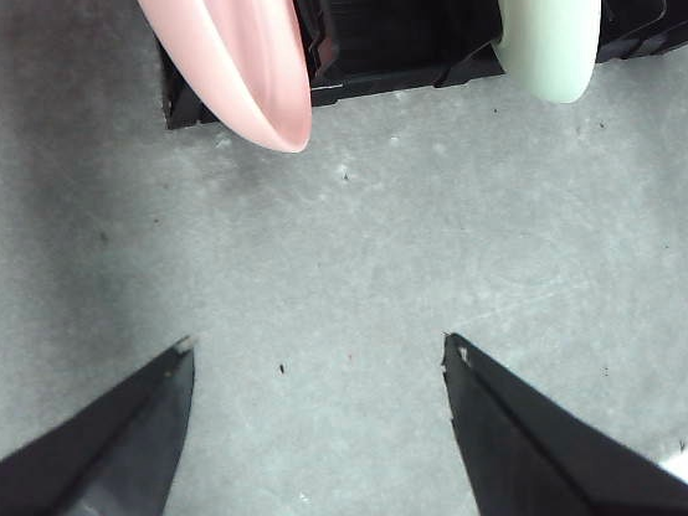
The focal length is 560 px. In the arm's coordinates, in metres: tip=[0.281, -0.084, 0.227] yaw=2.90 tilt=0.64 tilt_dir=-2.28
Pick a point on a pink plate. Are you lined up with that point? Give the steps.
Pink plate: at (221, 50)
Going straight down, the gripper lands at: (209, 343)
Gap right in the image ≈ -0.018 m (measured in the arm's xy plane; from this camera angle, the point appears right of the landing spot)
Gap up in the image ≈ 0.094 m
Image right, in the arm's axes = (cos(yaw), sin(yaw)) = (cos(2.90), sin(2.90)) = (-0.971, 0.239)
Image up, in the arm's axes = (-sin(yaw), cos(yaw)) = (-0.239, -0.971)
Move = gap right × image right + gap up × image up = -0.018 × (-0.971, 0.239) + 0.094 × (-0.239, -0.971) = (-0.005, -0.096) m
Goal = tip + move = (0.281, -0.084) + (-0.005, -0.096) = (0.276, -0.180) m
Length of the move = √((-0.005)² + (-0.096)²) = 0.096 m
Lined up (within 0.02 m)? 0.096 ≥ 0.02, so no
